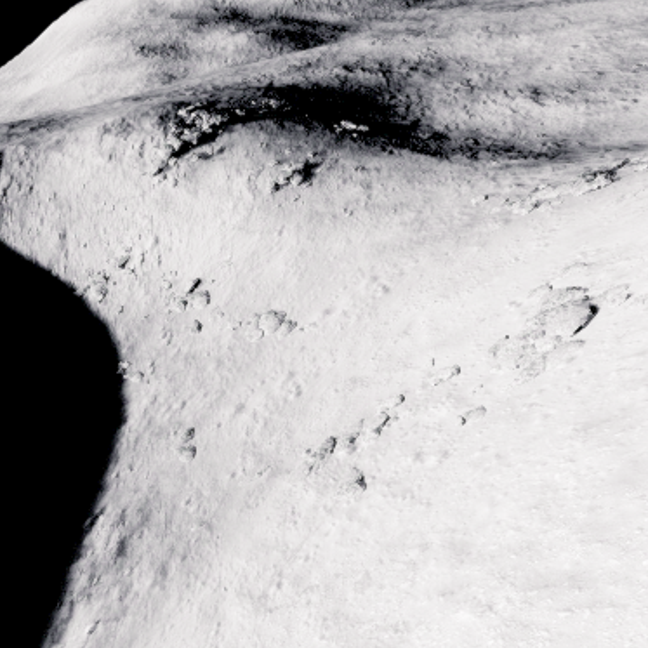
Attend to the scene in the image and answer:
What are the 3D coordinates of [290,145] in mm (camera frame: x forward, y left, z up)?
(53684, 3348, 16406)

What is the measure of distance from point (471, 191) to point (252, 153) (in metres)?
23.1

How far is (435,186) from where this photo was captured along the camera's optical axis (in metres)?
42.3

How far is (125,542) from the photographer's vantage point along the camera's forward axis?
2186 cm

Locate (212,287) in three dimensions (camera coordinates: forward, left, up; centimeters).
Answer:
(4307, 877, 278)

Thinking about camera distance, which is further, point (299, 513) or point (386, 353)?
point (386, 353)

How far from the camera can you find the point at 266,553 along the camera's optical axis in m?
16.5

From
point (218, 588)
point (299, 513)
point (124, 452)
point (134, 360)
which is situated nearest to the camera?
point (218, 588)

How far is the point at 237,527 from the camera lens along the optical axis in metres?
19.2

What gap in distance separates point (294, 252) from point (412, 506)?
3018 centimetres

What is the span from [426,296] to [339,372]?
568 cm

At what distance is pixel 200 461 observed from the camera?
85.4ft

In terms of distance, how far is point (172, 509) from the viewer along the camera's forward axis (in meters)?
22.9

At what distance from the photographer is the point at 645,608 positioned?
6676 millimetres

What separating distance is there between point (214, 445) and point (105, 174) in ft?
124

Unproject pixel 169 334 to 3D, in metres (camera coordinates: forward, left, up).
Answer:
(40.65, 11.64, -0.80)

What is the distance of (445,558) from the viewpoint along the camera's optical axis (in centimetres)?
1078

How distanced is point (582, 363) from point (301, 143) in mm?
44421

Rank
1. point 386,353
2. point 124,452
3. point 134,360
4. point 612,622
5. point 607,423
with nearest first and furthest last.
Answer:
point 612,622 → point 607,423 → point 386,353 → point 124,452 → point 134,360

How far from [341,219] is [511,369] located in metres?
27.7

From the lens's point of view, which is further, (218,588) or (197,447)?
(197,447)

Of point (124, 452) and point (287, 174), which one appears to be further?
point (287, 174)

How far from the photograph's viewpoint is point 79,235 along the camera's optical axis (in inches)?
2020
